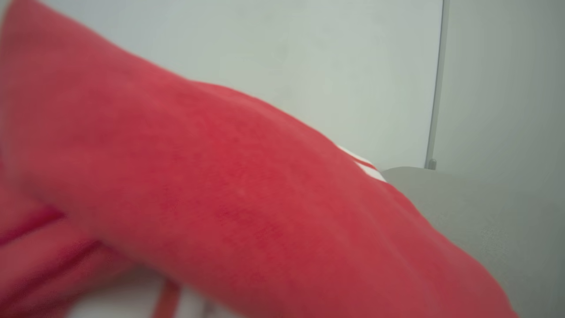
[INFO] the spot at pixel (x=361, y=134) camera range (centimetres): 71
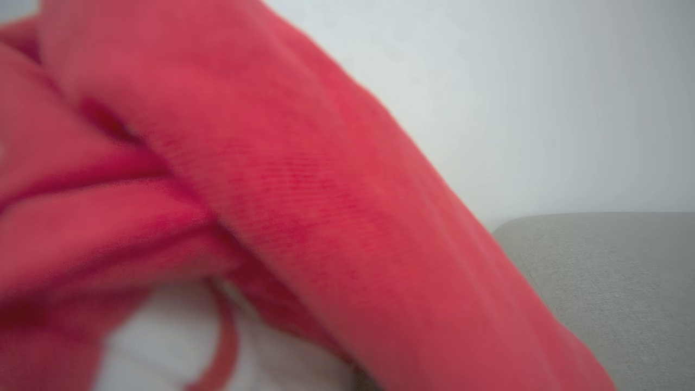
[INFO] the spot at pixel (x=520, y=77) camera range (centimetres): 43
